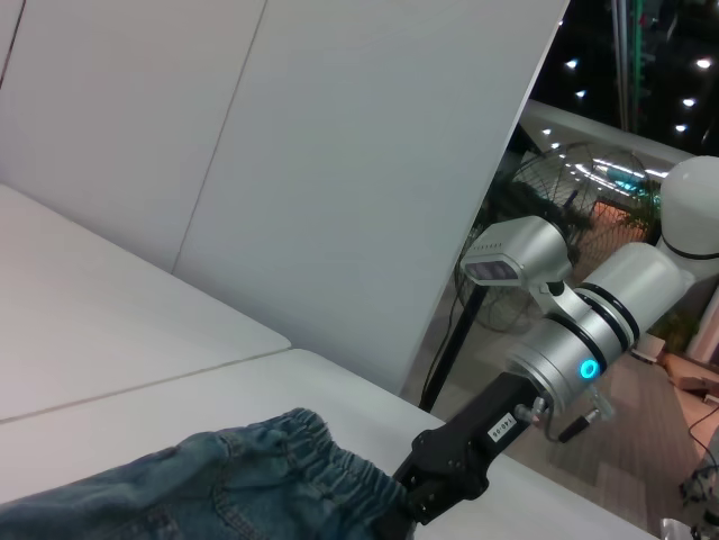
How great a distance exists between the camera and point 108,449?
19.55 inches

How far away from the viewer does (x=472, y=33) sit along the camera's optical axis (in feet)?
2.789

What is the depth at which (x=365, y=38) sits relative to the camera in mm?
894

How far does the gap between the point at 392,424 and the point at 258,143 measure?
1.427 ft

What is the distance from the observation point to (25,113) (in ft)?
3.458

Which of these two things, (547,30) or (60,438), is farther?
(547,30)

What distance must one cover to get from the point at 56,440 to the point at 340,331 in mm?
482

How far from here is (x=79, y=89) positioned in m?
1.028

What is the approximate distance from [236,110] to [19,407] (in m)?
0.566

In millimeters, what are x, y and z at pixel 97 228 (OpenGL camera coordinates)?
(-385, 67, -1039)

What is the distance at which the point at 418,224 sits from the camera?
88.5 cm

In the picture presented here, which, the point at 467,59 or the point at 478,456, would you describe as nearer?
the point at 478,456

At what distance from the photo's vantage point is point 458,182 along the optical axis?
866 mm

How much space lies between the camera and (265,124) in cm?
94.6

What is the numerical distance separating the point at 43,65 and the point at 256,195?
1.299 ft

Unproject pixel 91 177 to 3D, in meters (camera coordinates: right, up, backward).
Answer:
(-0.392, 0.145, -1.037)

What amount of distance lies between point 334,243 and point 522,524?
432 mm

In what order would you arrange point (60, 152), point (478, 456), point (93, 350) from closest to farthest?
point (478, 456), point (93, 350), point (60, 152)

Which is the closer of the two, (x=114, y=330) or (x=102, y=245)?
(x=114, y=330)

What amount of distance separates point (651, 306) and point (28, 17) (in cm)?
96.5

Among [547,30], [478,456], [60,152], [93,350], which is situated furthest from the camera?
[60,152]

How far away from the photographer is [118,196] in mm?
1026

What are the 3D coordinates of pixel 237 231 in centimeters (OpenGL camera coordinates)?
(-16.2, 6.0, -96.8)
